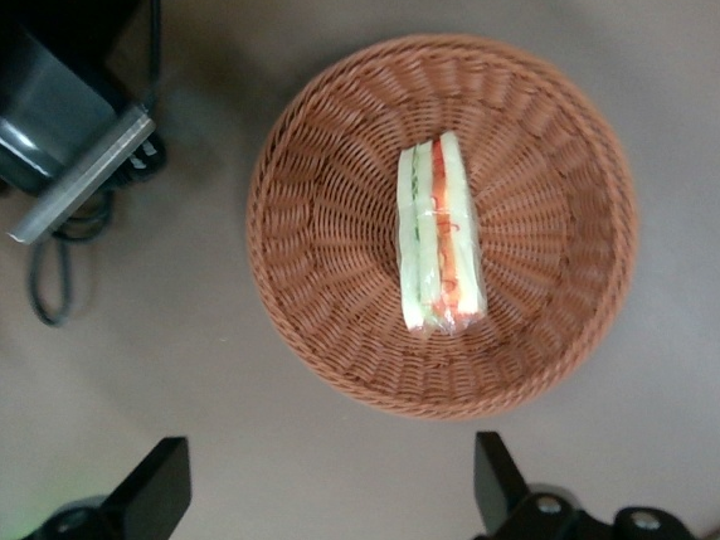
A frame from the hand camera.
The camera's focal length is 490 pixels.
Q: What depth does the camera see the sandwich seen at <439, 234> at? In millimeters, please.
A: Somewhere near 321 mm.
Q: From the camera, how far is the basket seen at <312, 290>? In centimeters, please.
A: I'd estimate 42.5 cm.
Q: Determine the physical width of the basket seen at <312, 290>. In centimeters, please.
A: I'd put it at 29.3 cm.
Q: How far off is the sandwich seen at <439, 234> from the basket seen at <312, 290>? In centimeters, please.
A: Best guess: 15.2 cm.
